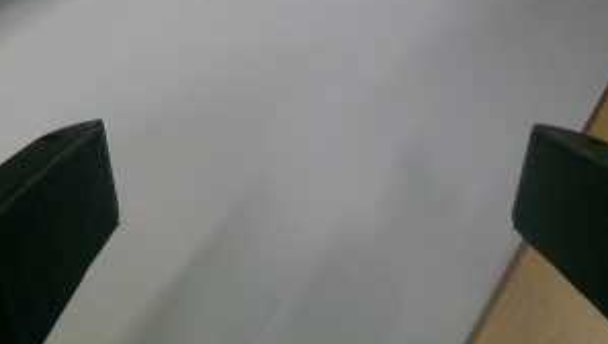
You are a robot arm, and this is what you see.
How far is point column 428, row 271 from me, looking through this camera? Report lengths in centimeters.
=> 13.0cm
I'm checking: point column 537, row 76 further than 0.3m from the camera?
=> no
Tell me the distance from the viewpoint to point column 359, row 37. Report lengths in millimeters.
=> 172mm
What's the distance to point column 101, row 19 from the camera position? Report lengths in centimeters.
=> 17.4cm
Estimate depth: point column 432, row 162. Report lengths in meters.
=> 0.147m
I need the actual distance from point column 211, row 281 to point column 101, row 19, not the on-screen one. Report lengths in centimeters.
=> 11.9cm
